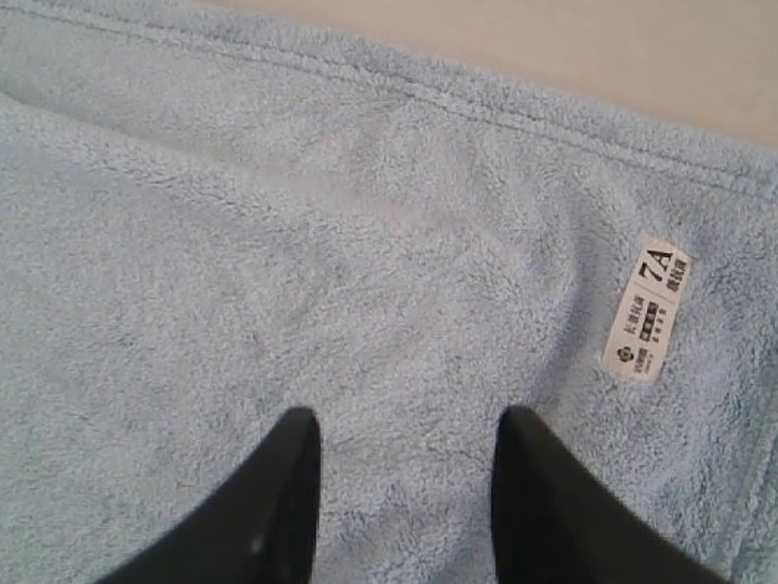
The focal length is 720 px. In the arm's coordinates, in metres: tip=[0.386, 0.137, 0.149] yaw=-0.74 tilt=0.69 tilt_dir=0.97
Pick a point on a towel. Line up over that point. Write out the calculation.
Towel: pixel (225, 218)
Going straight down, the gripper lands at: (446, 487)
Error right in the picture ≈ -0.089 m
Error up in the picture ≈ 0.104 m
Picture right, in the arm's axes = (cos(yaw), sin(yaw)) = (cos(-0.74), sin(-0.74)) = (0.738, -0.674)
Picture up, in the arm's axes = (-sin(yaw), cos(yaw)) = (0.674, 0.738)
Move = error right × picture right + error up × picture up = -0.089 × (0.738, -0.674) + 0.104 × (0.674, 0.738) = (0.004, 0.137) m
Goal = tip + move = (0.386, 0.137) + (0.004, 0.137) = (0.390, 0.274) m
Distance to move = √(0.004² + 0.137²) = 0.137 m
Lined up already (within 0.02 m)? 0.137 ≥ 0.02, so no
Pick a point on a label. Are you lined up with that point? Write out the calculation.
Label: pixel (637, 347)
Going straight down, the gripper lands at: (446, 487)
Error right in the picture ≈ 0.070 m
Error up in the picture ≈ 0.049 m
Picture right, in the arm's axes = (cos(yaw), sin(yaw)) = (cos(-0.74), sin(-0.74)) = (0.738, -0.674)
Picture up, in the arm's axes = (-sin(yaw), cos(yaw)) = (0.674, 0.738)
Move = error right × picture right + error up × picture up = 0.070 × (0.738, -0.674) + 0.049 × (0.674, 0.738) = (0.085, -0.011) m
Goal = tip + move = (0.386, 0.137) + (0.085, -0.011) = (0.471, 0.126) m
Distance to move = √(0.085² + (-0.011)²) = 0.086 m
Lined up (within 0.02 m)? 0.086 ≥ 0.02, so no
